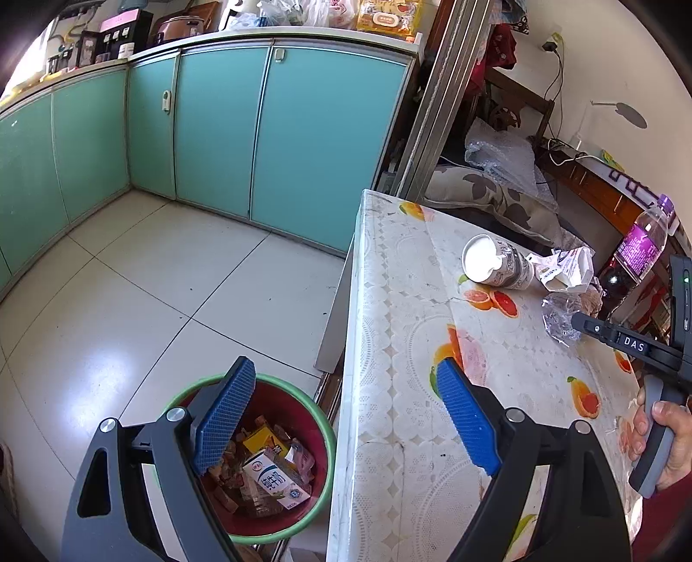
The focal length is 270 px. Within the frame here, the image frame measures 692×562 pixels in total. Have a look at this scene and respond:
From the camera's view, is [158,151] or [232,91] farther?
[158,151]

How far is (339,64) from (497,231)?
26.36 inches

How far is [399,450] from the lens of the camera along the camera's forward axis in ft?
0.417

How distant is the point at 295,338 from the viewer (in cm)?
70.4

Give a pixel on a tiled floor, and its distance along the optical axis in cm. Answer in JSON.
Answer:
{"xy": [130, 294], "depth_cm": 63.2}

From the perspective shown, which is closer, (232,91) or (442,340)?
(442,340)

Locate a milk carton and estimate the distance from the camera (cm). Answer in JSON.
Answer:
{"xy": [277, 480], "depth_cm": 32.9}

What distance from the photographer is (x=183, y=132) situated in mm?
756

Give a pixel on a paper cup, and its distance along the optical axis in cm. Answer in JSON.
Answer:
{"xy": [498, 264], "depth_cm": 23.8}

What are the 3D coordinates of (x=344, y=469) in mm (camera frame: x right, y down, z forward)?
(-1, 100, 125)

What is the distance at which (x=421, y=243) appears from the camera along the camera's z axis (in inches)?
11.40

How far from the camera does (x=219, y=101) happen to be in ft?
2.162

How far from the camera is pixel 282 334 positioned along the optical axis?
70.1cm

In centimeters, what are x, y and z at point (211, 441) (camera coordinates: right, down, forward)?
(-4.3, 4.7, 6.6)

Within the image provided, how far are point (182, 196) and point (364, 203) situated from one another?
3.383ft

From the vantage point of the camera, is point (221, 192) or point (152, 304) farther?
point (221, 192)

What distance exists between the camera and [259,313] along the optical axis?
728 mm

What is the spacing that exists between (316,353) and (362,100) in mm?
707

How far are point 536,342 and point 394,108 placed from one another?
26.10 inches

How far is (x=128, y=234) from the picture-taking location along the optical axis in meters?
0.797
